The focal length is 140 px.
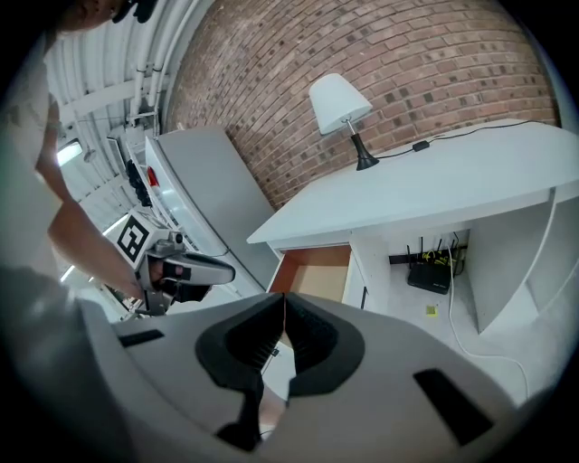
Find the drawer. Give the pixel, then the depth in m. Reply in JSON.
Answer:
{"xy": [316, 270], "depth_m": 0.540}

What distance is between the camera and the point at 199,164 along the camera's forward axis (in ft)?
2.439

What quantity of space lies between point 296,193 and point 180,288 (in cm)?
93.2

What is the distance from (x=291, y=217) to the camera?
451mm

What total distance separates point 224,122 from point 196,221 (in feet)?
2.863

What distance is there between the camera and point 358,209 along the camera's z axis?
0.837ft

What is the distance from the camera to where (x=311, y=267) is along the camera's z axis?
1.858 ft

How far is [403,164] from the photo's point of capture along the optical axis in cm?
31.8

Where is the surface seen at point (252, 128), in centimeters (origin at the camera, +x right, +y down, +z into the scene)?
(-25.0, -71.8, 86.1)

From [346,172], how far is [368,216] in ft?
1.598

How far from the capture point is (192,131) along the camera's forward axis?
0.716 metres

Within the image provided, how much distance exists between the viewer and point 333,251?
414mm

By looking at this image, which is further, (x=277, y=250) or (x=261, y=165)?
(x=261, y=165)

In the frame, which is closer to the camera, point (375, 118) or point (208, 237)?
point (375, 118)

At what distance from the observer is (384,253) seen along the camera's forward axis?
648 millimetres

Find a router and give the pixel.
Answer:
[429,276]

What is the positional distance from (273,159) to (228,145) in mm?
380

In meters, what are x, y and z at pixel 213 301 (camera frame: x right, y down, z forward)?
(-1.136, 1.147, 1.836)

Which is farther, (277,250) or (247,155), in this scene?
(247,155)
